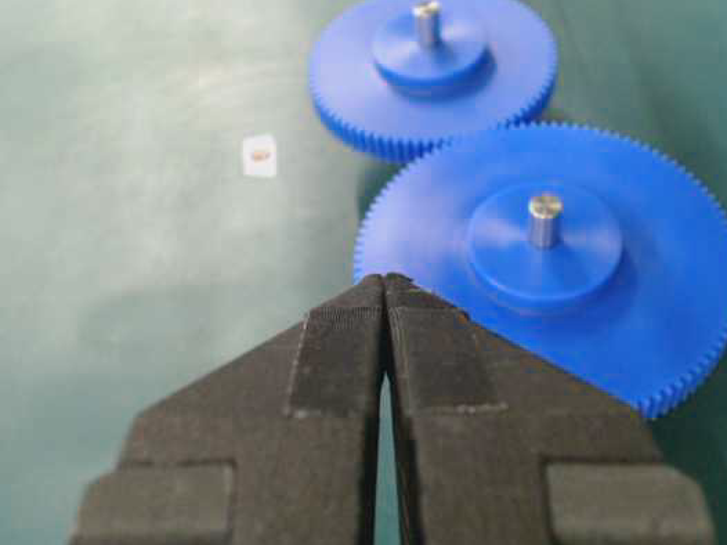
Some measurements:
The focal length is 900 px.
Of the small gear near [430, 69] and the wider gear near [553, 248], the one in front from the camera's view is the wider gear.
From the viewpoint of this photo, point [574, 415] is 9.3 centimetres away.
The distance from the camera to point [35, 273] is 45.2 centimetres.
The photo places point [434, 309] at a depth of 13.1 centimetres.
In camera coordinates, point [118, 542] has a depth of 7.7 centimetres.
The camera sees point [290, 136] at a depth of 49.3 centimetres.
